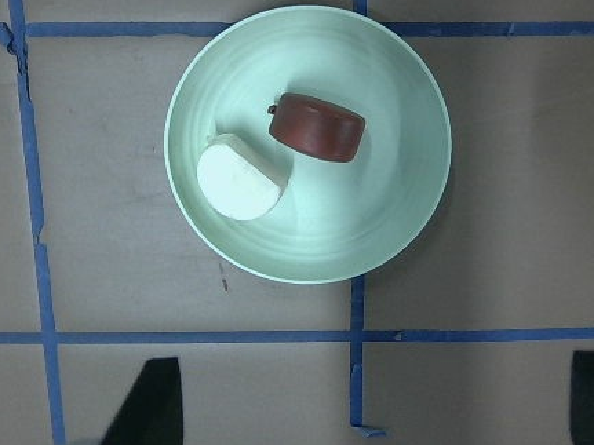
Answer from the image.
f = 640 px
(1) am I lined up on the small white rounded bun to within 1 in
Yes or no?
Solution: No
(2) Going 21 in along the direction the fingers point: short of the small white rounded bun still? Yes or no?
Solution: No
